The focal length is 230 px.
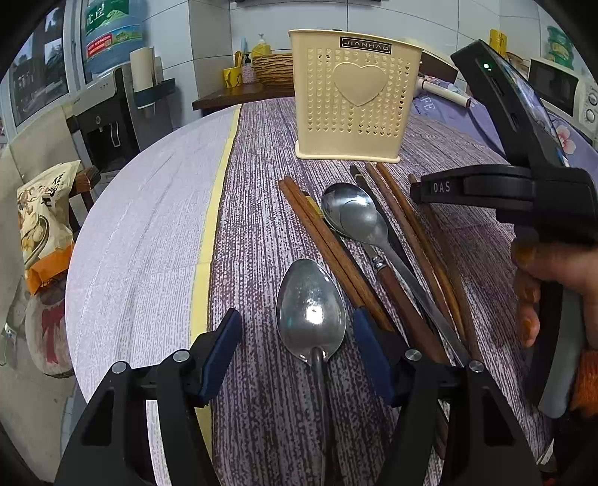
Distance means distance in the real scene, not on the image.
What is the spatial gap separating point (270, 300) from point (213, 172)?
18.0 cm

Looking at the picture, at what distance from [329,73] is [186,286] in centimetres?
22.9

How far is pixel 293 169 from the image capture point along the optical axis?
238 mm

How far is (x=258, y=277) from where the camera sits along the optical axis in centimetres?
14.5

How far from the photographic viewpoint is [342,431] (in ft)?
0.271

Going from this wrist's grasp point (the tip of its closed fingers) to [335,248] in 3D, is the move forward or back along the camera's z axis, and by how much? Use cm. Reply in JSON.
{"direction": "forward", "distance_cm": 2.5}

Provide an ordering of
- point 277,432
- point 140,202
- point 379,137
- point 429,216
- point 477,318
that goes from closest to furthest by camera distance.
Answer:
point 277,432
point 477,318
point 429,216
point 140,202
point 379,137

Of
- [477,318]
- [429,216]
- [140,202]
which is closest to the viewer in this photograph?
[477,318]

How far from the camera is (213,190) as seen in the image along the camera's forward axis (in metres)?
0.215

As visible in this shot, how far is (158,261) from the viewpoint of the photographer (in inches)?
6.09

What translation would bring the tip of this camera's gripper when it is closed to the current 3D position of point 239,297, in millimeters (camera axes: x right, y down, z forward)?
(-36, -7, 5)

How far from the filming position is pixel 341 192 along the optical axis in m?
0.169

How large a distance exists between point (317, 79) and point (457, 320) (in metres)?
0.241

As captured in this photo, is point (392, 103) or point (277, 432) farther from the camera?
point (392, 103)

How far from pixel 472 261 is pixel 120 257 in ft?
0.986

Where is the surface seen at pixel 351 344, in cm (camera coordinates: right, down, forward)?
(2.9, 5.0, 11.4)

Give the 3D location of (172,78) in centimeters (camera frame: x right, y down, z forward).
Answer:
(-52.0, -71.3, 63.4)

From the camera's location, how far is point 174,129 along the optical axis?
819 mm

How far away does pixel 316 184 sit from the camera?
217 mm

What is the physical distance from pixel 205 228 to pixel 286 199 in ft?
0.248

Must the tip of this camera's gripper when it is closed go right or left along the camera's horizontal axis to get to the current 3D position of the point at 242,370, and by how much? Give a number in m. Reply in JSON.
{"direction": "left", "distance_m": 0.029}

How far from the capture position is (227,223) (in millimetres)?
181

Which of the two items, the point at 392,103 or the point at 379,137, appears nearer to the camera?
the point at 392,103

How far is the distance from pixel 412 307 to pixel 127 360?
177 millimetres

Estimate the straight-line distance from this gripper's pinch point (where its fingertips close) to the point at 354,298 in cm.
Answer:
3.4

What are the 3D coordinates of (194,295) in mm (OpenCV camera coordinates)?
(-67, 28, 135)

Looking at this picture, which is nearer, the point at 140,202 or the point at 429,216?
the point at 429,216
